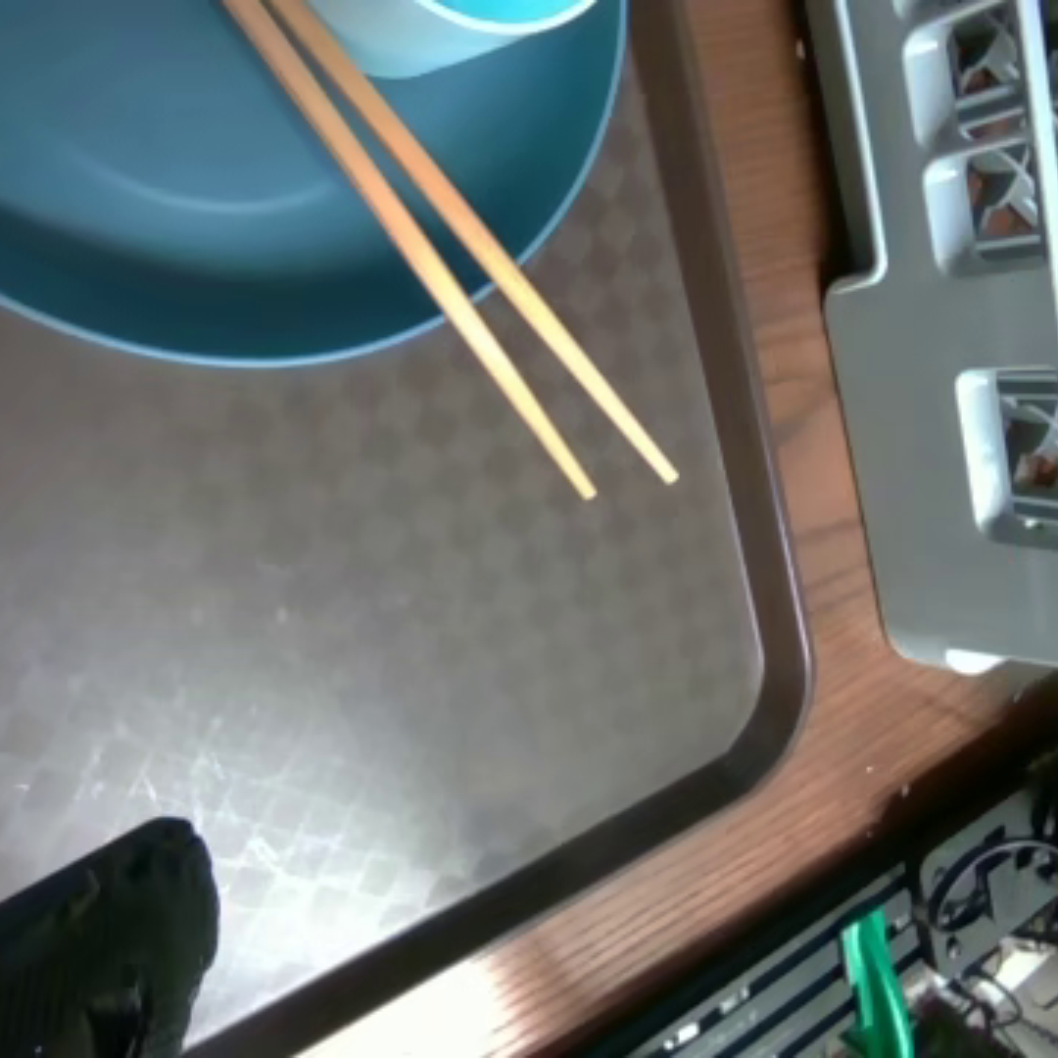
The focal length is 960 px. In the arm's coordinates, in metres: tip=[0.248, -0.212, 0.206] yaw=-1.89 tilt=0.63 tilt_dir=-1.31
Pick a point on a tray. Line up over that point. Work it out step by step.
Tray: at (242, 601)
Spot straight below the gripper: (254, 561)
Offset right in the picture ~ -0.004 m
Offset up in the picture ~ -0.011 m
Picture right, in the arm's axes = (cos(yaw), sin(yaw)) = (cos(-1.89), sin(-1.89)) = (-0.314, -0.949)
Picture up, in the arm's axes = (-sin(yaw), cos(yaw)) = (0.949, -0.314)
Move = offset right * picture right + offset up * picture up = -0.004 * (-0.314, -0.949) + (-0.011) * (0.949, -0.314) = (-0.009, 0.007) m
Goal = tip + move = (0.248, -0.212) + (-0.009, 0.007) = (0.239, -0.205) m
Distance to move = sqrt((-0.009)**2 + 0.007**2) = 0.011 m
Already lined up (within 0.02 m)? 0.011 < 0.02, so yes
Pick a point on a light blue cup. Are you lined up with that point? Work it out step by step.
Light blue cup: at (407, 48)
Spot straight below the gripper: (254, 561)
Offset right in the picture ~ 0.031 m
Offset up in the picture ~ 0.131 m
Picture right, in the arm's axes = (cos(yaw), sin(yaw)) = (cos(-1.89), sin(-1.89)) = (-0.314, -0.949)
Picture up, in the arm's axes = (-sin(yaw), cos(yaw)) = (0.949, -0.314)
Move = offset right * picture right + offset up * picture up = 0.031 * (-0.314, -0.949) + 0.131 * (0.949, -0.314) = (0.115, -0.071) m
Goal = tip + move = (0.248, -0.212) + (0.115, -0.071) = (0.363, -0.283) m
Distance to move = sqrt(0.115**2 + (-0.071)**2) = 0.135 m
Lined up (within 0.02 m)? 0.135 >= 0.02, so no
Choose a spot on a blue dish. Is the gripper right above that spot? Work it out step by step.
Blue dish: at (66, 142)
Spot straight below the gripper: (254, 561)
Offset right in the picture ~ -0.041 m
Offset up in the picture ~ 0.110 m
Picture right, in the arm's axes = (cos(yaw), sin(yaw)) = (cos(-1.89), sin(-1.89)) = (-0.314, -0.949)
Picture up, in the arm's axes = (-sin(yaw), cos(yaw)) = (0.949, -0.314)
Move = offset right * picture right + offset up * picture up = -0.041 * (-0.314, -0.949) + 0.110 * (0.949, -0.314) = (0.117, 0.004) m
Goal = tip + move = (0.248, -0.212) + (0.117, 0.004) = (0.365, -0.208) m
Distance to move = sqrt(0.117**2 + 0.004**2) = 0.117 m
Lined up (within 0.02 m)? 0.117 >= 0.02, so no
